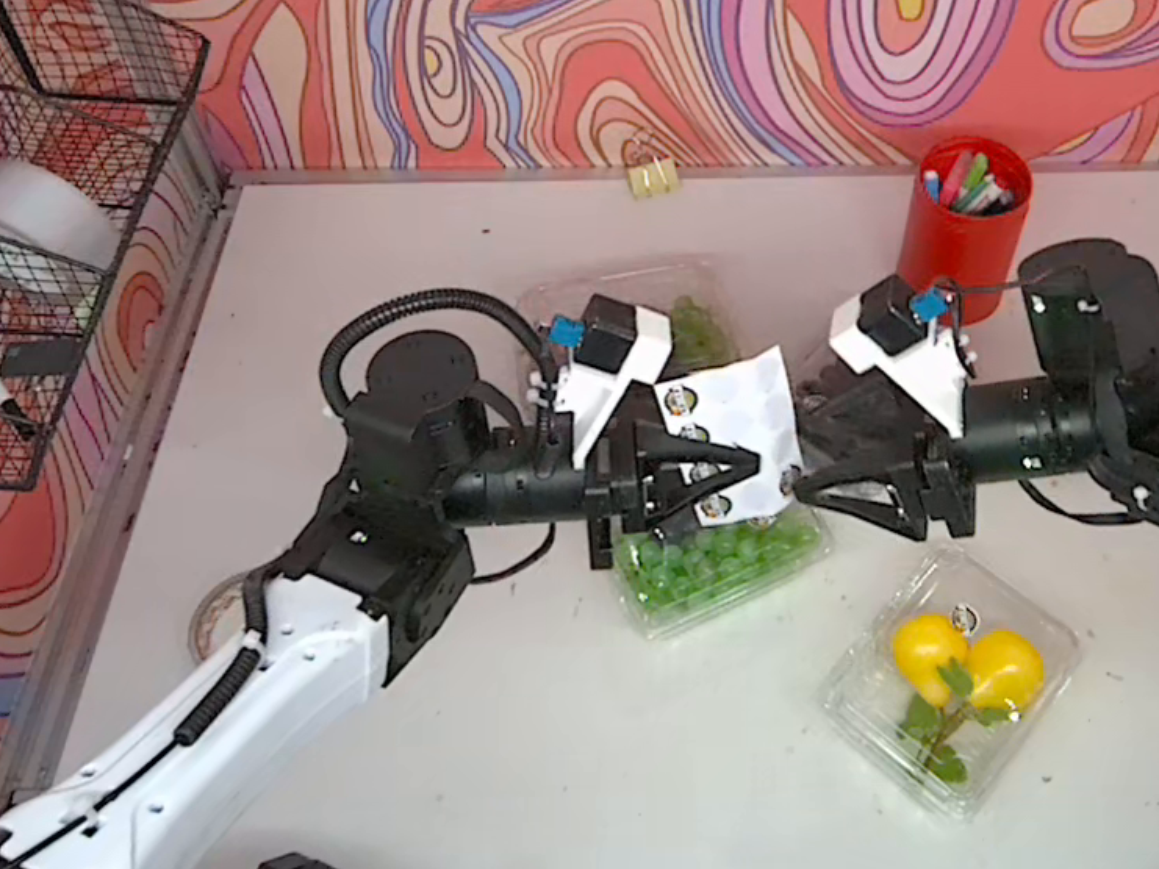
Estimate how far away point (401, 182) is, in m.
1.270
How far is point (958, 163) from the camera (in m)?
1.065
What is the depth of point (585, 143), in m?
1.244
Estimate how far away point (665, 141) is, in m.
1.246
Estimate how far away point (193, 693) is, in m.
0.502
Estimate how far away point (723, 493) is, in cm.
68.3
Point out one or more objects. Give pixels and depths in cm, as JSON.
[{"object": "yellow binder clip", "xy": [653, 177], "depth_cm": 120.3}, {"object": "white tape roll in basket", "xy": [41, 210], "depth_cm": 75.2}, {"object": "clamshell with yellow fruit", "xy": [956, 679], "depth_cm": 82.6}]
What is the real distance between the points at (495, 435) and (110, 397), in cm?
60.5
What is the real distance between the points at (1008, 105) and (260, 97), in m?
0.779
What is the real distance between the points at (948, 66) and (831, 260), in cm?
23.6
